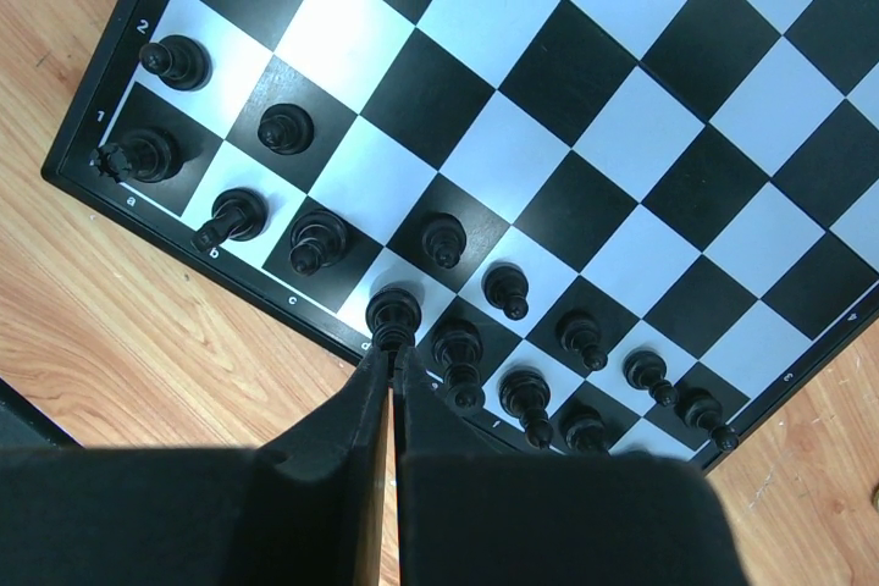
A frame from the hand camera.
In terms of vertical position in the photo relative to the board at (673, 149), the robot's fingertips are further down.
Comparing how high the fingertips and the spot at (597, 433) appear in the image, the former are higher.
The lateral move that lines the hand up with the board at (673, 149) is 9.2 cm to the right.
